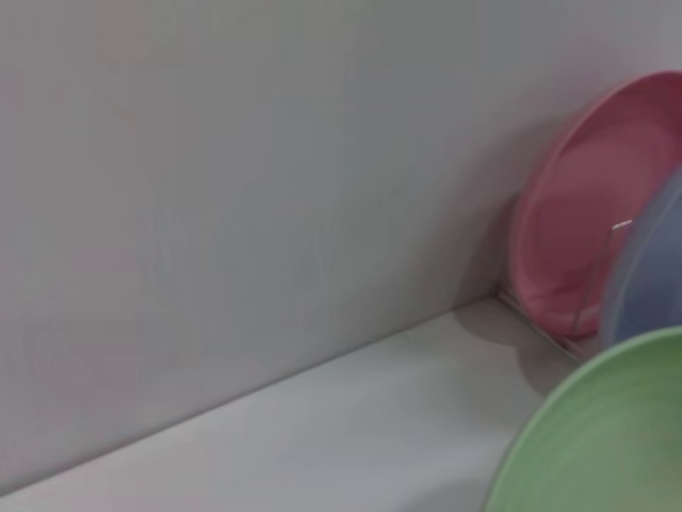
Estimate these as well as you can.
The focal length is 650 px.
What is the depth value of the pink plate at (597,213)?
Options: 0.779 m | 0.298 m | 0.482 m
0.482 m
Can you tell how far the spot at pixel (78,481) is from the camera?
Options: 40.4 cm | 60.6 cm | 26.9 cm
40.4 cm
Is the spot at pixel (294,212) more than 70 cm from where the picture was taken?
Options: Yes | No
No
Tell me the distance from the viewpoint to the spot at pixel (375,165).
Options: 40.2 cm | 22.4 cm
40.2 cm
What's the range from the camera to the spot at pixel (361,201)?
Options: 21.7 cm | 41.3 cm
41.3 cm
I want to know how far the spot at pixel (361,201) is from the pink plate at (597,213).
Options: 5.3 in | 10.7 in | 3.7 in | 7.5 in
7.5 in
